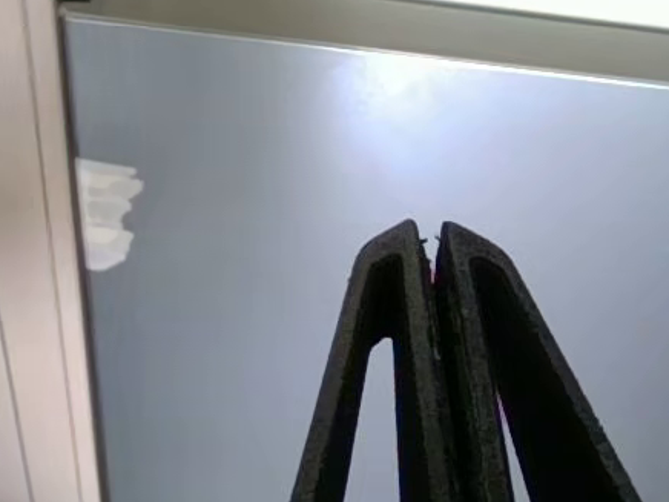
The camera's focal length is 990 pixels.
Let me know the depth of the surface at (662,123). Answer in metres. The surface at (662,123) sits about 0.601 m away.
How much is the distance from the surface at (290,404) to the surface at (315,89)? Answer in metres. approx 0.289 m
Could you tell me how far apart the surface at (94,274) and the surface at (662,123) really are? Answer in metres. My estimate is 0.385 m.
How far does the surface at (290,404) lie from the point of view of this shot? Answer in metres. Looks like 0.776 m.
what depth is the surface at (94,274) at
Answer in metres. Its depth is about 0.685 m.
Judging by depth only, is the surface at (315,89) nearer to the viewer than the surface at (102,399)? yep
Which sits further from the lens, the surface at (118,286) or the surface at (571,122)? The farther one is the surface at (118,286).
